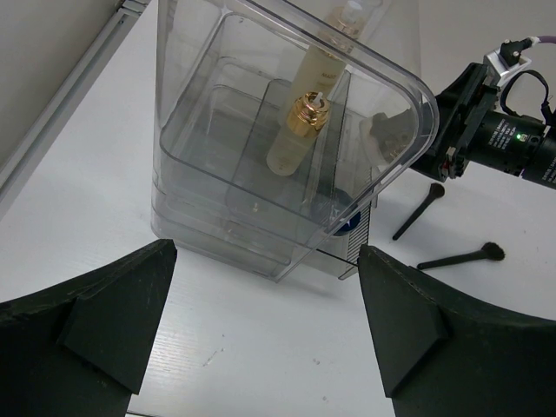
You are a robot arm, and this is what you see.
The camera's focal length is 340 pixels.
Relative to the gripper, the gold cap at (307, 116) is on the right.
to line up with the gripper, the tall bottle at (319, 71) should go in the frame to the left.
